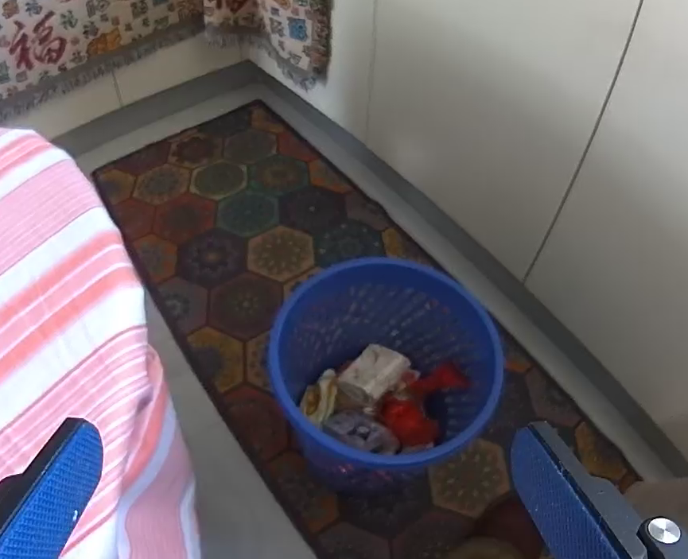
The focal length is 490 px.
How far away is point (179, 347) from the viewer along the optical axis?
0.748 metres

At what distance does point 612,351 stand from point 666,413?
5.27 inches

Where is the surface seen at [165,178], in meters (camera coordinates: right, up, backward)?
(-0.379, 0.217, -0.982)

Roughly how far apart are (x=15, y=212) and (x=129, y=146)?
77.9 centimetres

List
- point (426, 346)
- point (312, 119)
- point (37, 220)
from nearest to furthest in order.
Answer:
point (37, 220) < point (426, 346) < point (312, 119)

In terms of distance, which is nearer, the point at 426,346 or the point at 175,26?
the point at 426,346

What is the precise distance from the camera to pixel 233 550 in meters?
0.584

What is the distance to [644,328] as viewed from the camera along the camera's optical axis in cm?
57.9

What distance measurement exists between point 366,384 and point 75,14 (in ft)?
2.773

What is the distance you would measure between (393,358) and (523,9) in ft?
1.560

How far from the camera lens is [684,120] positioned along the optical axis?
403mm

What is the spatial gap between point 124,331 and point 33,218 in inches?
5.35

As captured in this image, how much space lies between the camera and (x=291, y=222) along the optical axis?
3.032ft

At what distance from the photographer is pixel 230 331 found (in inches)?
30.38

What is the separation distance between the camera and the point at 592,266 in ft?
2.012

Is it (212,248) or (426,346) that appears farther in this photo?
(212,248)

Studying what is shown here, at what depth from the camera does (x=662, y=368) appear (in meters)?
0.581

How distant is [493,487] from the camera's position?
0.642 m

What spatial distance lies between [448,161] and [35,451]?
698 mm

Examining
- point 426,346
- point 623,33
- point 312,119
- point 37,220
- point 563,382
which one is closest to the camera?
point 37,220

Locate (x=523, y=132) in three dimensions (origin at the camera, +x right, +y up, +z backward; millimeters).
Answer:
(242, 195, -604)

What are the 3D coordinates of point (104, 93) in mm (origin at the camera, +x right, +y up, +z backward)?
(-503, 401, -902)

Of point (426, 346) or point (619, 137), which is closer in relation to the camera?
point (619, 137)
